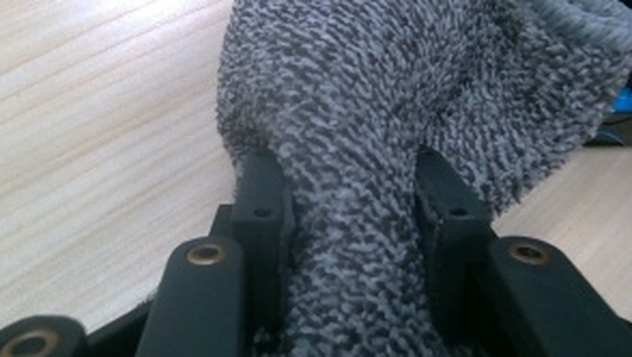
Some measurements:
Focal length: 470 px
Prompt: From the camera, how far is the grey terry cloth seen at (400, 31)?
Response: 3.5 in

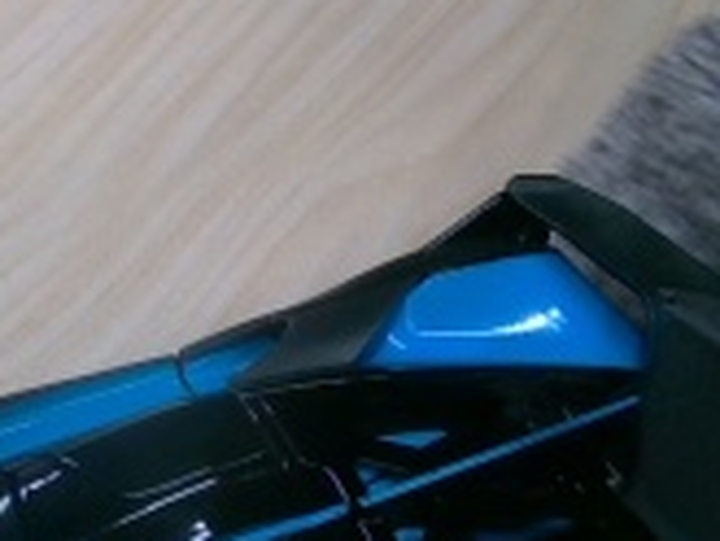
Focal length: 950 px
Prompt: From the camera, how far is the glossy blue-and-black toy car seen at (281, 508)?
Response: 3.6 in

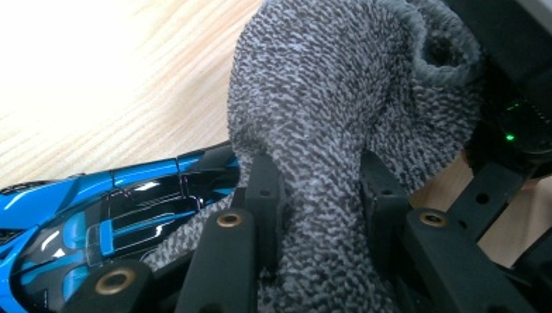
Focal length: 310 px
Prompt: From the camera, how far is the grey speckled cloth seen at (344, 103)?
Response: 3.5 in

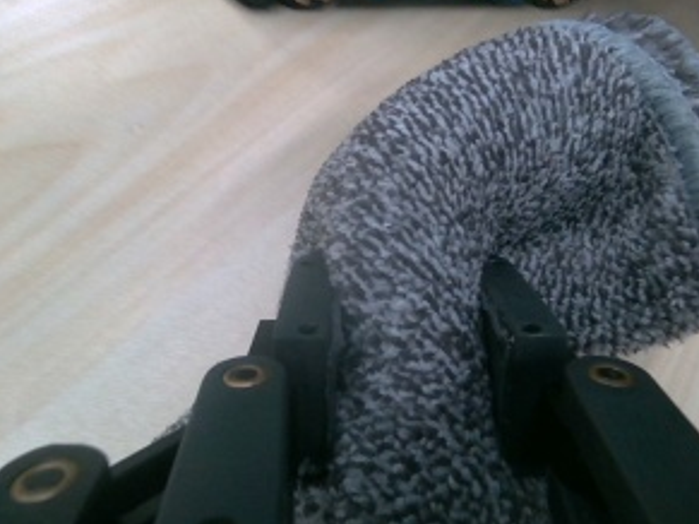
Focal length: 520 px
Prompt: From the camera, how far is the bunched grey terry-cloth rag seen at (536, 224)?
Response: 3.4 in

